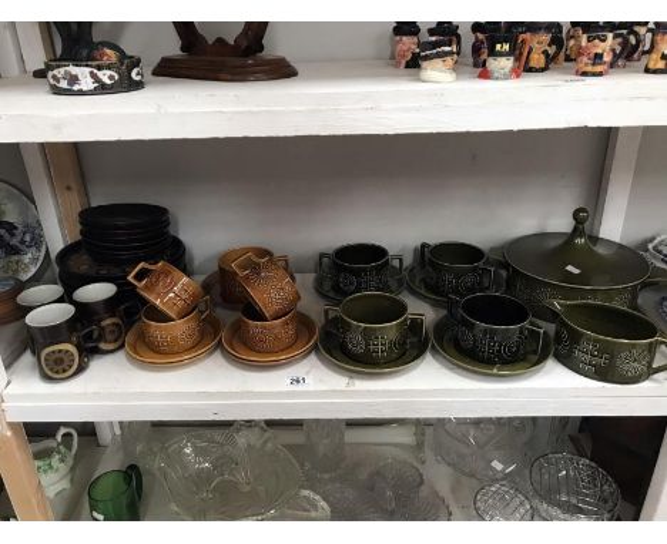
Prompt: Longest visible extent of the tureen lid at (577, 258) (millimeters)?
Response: 238

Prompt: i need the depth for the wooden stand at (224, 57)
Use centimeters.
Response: 132.9

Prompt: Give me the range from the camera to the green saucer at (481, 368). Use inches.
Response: 52.2

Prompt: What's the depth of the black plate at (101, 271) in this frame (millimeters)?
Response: 1459

